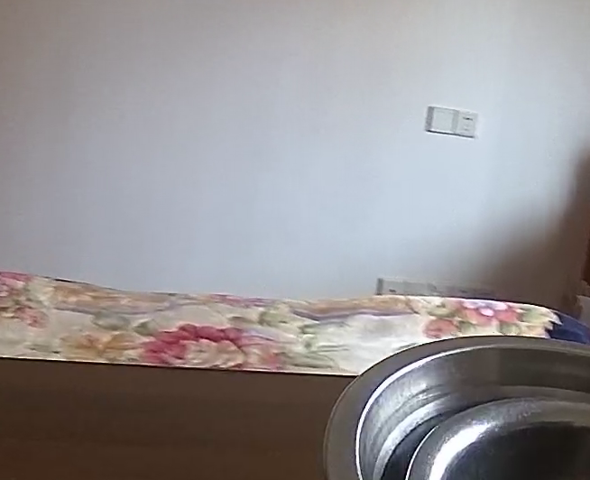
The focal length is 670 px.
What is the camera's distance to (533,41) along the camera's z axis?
2.159 metres

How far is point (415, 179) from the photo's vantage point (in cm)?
224.2

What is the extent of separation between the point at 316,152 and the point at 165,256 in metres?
0.605

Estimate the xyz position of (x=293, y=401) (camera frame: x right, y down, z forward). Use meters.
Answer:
(-0.002, 0.113, 0.465)

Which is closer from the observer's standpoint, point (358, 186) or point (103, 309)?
point (103, 309)

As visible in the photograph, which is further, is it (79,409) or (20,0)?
(20,0)

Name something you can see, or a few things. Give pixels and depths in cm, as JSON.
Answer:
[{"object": "big steel bowl", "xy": [505, 390], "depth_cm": 20.4}, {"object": "smooth dark wood-grain table", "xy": [72, 462], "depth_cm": 36.4}]

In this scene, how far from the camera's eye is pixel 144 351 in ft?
3.841

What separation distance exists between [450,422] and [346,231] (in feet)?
6.864

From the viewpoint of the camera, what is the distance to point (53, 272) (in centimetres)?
219.8

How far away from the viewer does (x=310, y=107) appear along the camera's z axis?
2.159m

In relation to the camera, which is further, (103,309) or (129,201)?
(129,201)

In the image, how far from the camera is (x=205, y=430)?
41.5cm

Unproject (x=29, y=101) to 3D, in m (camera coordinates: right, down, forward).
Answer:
(-0.885, -0.479, 2.063)

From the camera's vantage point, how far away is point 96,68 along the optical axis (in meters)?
2.061

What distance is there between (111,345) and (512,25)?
170.7 cm

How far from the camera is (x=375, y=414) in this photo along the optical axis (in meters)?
0.169

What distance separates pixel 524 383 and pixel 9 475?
29.1cm
